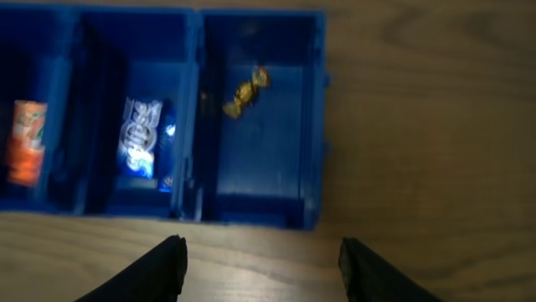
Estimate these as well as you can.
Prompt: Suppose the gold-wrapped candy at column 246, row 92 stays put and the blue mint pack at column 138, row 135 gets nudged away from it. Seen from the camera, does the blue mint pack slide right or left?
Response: left

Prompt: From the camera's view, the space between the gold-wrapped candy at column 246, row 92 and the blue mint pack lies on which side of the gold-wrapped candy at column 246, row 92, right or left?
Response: left

